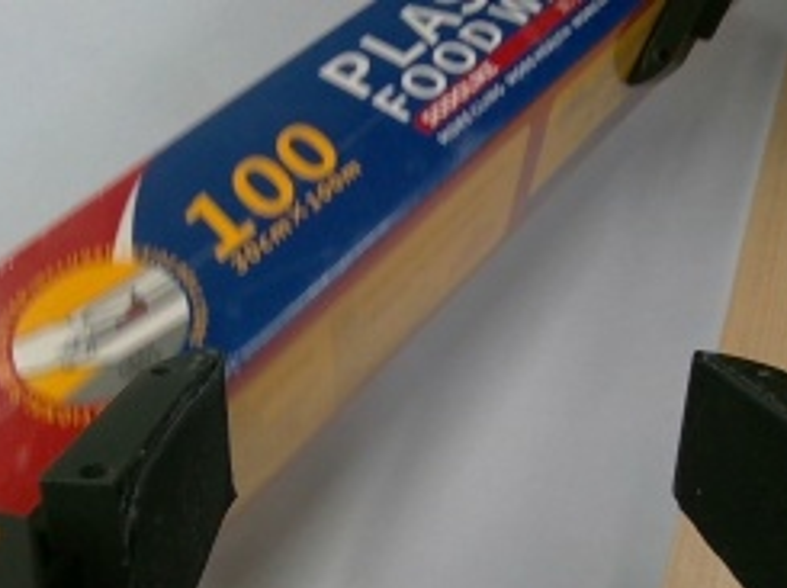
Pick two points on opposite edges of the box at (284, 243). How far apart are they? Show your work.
Real span ≈ 6.5 cm
Endpoints: (202, 124), (371, 367)
Span in pixels = sqrt((371 - 202)^2 + (367 - 124)^2) = 296 px
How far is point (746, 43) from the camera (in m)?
0.30
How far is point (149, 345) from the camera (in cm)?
12.1
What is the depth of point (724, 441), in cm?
9.3
